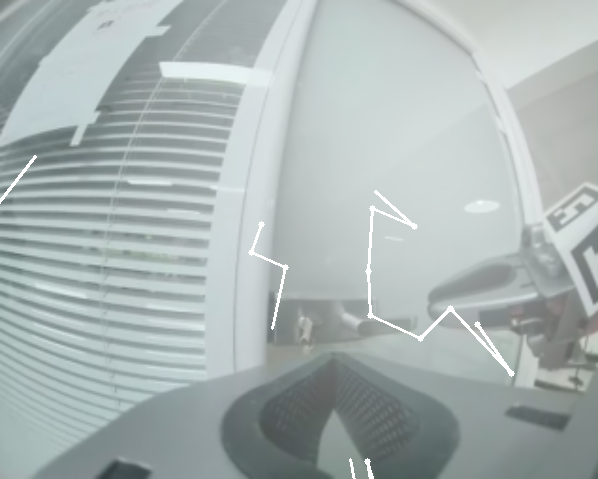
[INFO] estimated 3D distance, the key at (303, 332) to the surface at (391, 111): 18.4 inches
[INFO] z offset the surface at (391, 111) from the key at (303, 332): 4.5 inches
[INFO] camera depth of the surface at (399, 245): 12.5 inches
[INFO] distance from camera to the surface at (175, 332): 8.1 inches
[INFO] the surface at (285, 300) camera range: 9.8 inches
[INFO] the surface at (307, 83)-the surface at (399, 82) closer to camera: the surface at (307, 83)
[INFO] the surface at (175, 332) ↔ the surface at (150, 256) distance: 3.7 inches
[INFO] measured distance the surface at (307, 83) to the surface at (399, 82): 10.4 inches
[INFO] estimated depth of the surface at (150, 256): 8.5 inches
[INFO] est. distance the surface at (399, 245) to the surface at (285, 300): 8.6 inches
